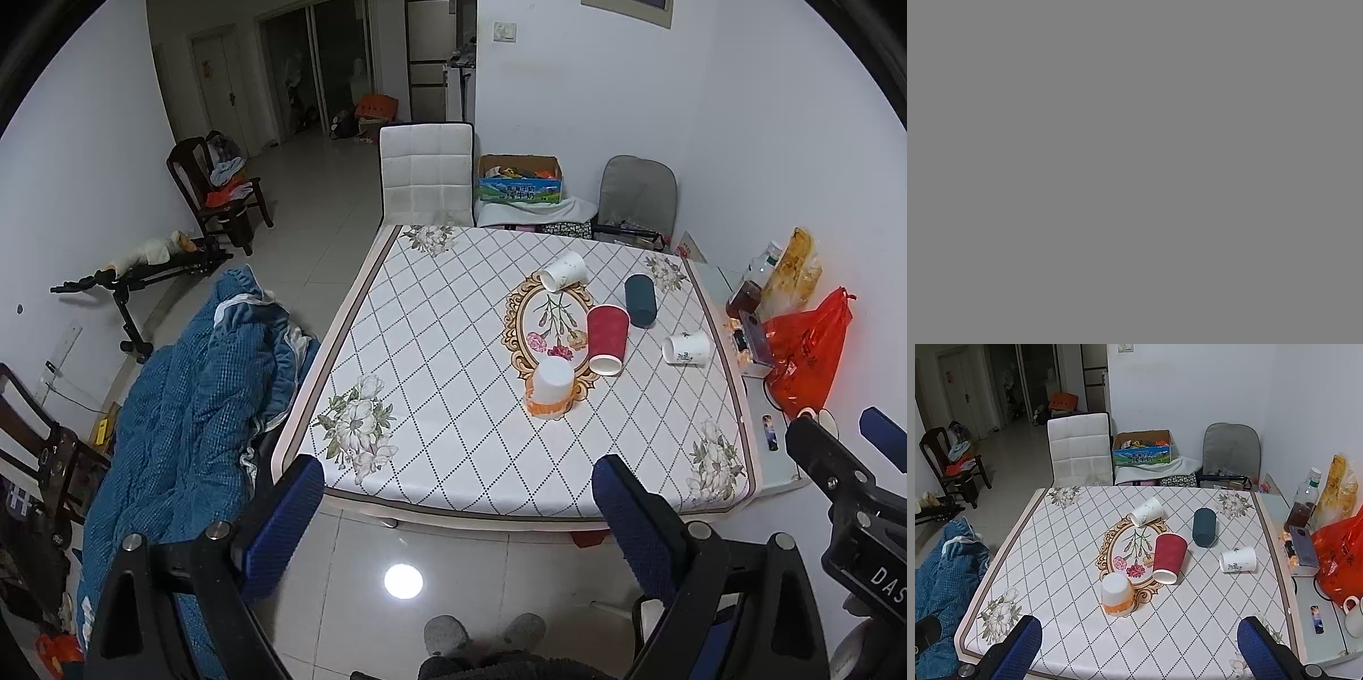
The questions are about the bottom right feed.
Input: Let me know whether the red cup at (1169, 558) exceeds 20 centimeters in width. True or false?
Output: False
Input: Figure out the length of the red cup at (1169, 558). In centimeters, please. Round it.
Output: 13
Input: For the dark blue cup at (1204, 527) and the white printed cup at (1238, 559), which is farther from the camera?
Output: dark blue cup
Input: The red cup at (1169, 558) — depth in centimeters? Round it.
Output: 60
